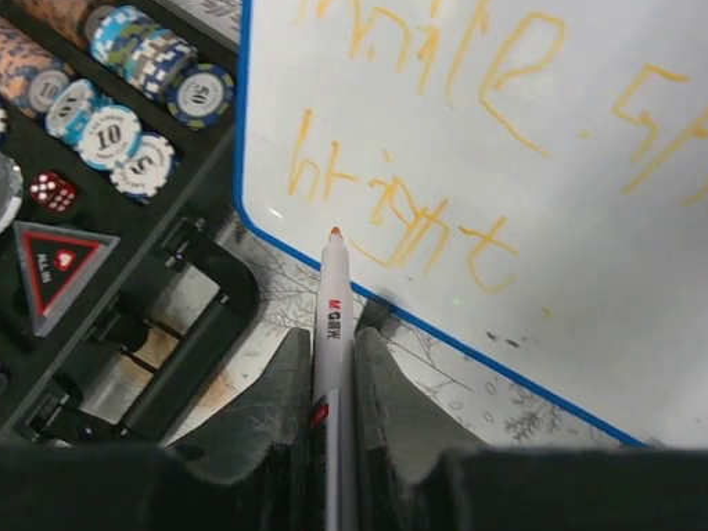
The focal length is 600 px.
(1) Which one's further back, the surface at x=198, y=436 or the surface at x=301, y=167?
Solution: It would be the surface at x=301, y=167.
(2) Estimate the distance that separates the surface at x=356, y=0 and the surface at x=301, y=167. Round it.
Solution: It's about 3in.
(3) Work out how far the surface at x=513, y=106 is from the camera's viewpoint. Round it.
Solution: Estimated at 9in.
